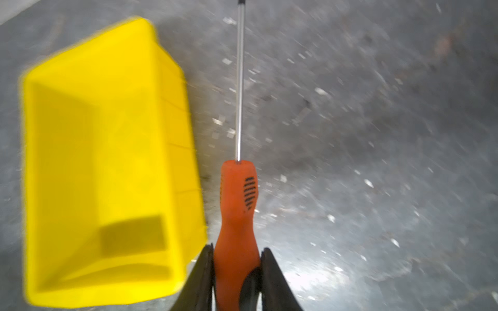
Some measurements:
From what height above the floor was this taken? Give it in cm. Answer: 20.9
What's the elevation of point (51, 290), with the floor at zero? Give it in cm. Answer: 7.1
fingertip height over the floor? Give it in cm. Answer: 11.2
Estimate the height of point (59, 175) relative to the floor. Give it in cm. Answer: 5.5
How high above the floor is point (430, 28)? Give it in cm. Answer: 0.0
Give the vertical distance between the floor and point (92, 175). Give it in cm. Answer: 1.7
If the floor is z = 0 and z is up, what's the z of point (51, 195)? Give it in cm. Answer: 6.3
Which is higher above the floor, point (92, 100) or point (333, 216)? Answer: point (92, 100)
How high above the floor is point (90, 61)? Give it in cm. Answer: 6.8
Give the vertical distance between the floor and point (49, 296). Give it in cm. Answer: 7.2
